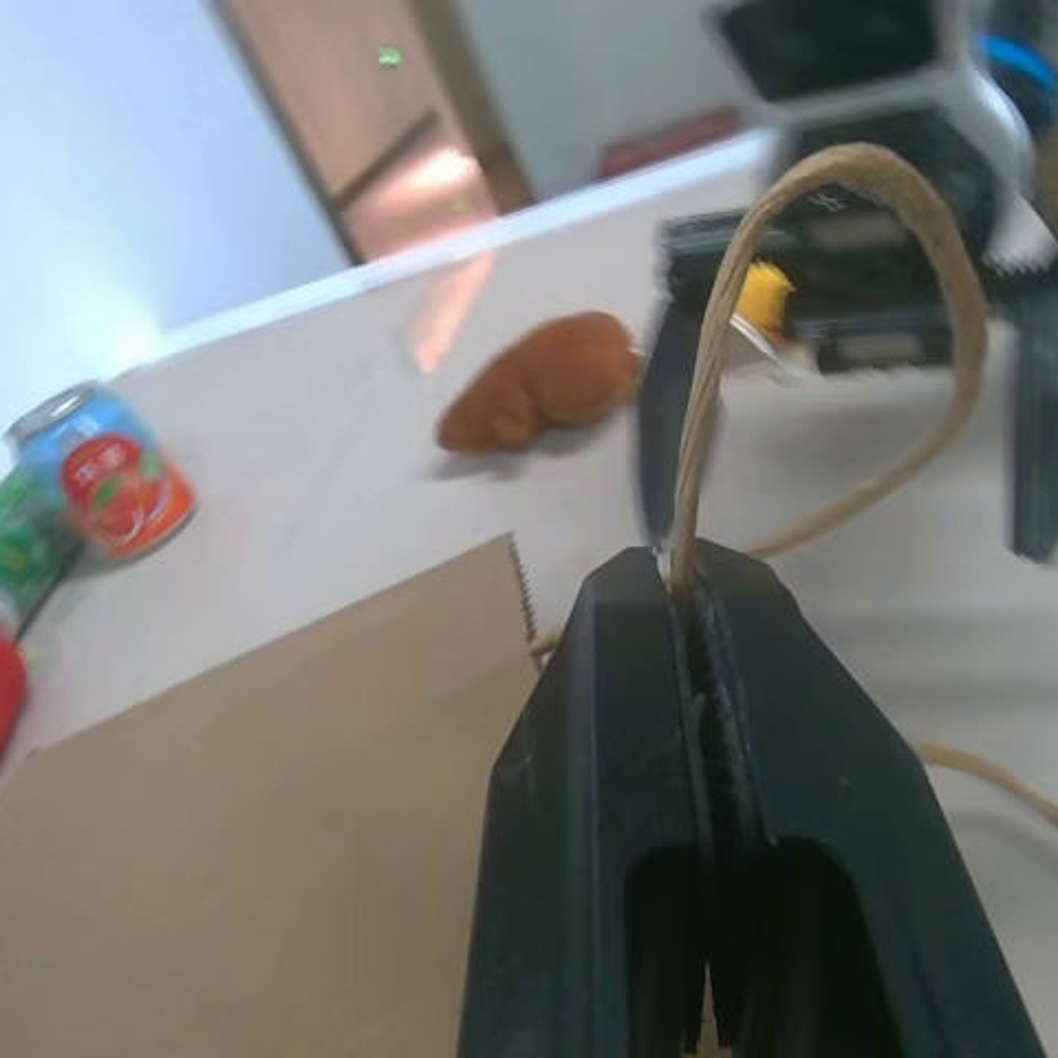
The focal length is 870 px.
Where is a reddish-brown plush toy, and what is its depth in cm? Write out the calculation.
Pixel: (569, 373)
Endpoints: (517, 342), (548, 427)
Size in the image = √((548 - 517)² + (427 - 342)²) = 90 px
Real size ≈ 4.6 cm
Depth = focal length · real size / size in the image = 870 · 4.6 / 90 = 44.5 cm
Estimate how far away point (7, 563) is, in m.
0.473
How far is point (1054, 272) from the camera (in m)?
0.176
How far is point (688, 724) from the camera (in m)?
0.065
